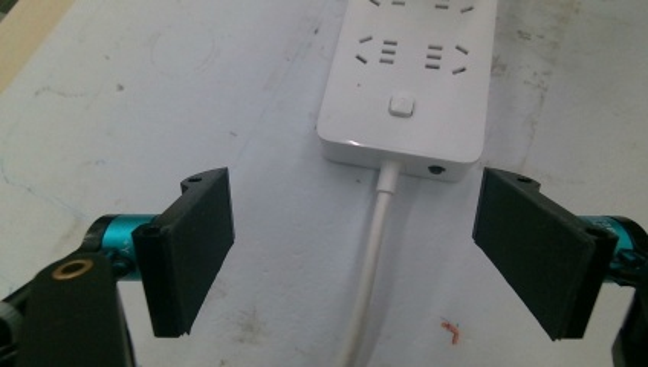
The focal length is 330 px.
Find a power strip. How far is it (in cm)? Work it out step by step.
Position in the image: (404, 110)
Edge pixels: (328, 76), (487, 91)
Size in the image = sqrt((487 - 328)**2 + (91 - 76)**2) = 160 px
Actual size ~ 8.5 cm
Depth = focal length * actual size / size in the image = 330 * 8.5 / 160 = 17.5 cm
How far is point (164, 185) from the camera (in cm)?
21.4
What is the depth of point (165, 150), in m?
0.221
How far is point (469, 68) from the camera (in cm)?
17.9
